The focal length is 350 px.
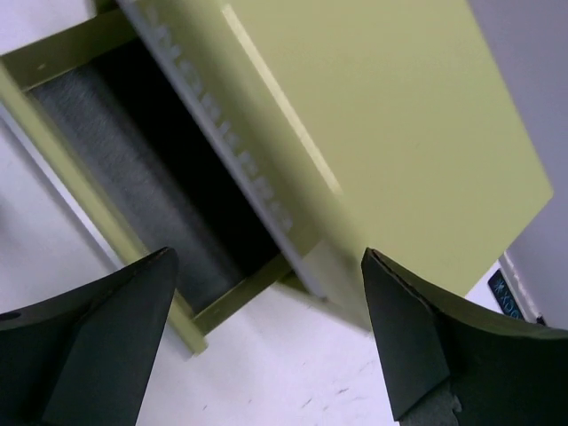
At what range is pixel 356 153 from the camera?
6.11 inches

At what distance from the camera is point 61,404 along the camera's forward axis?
0.074 metres

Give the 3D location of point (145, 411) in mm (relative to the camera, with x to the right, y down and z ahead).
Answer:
(-124, 174, 309)

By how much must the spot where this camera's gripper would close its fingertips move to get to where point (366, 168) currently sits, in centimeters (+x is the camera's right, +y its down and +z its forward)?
(4.4, -3.9, 0.7)

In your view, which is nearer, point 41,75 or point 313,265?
point 313,265

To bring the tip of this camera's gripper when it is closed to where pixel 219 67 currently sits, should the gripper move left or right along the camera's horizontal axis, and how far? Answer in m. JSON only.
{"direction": "left", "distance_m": 0.021}

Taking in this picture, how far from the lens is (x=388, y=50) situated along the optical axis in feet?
0.534

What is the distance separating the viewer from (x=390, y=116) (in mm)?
163

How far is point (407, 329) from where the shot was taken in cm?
9.9

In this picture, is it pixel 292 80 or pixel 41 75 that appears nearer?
pixel 292 80

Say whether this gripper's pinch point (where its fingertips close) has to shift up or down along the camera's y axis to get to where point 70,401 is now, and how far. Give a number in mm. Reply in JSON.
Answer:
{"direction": "down", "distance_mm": 24}

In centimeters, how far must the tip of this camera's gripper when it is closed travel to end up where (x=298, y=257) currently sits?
6.5

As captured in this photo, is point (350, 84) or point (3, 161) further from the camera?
point (3, 161)

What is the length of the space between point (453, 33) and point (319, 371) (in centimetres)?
33.2

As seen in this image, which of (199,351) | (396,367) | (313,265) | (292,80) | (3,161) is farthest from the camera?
(3,161)

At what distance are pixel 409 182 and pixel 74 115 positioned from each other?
0.262m

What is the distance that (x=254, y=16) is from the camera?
0.141m

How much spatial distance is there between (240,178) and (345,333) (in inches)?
10.02

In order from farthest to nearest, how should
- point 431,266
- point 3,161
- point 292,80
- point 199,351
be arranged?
point 3,161
point 199,351
point 431,266
point 292,80

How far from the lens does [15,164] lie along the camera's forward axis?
277 mm

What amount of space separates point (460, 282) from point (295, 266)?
0.314ft

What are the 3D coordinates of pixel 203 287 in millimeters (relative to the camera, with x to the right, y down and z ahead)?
(-72, 62, 312)

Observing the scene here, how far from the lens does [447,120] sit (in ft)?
0.576

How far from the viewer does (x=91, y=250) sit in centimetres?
29.6

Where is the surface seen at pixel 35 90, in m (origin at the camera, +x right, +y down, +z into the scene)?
(-0.194, -0.099, 0.268)

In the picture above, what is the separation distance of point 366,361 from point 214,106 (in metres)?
0.342

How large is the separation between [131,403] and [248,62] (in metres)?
0.131
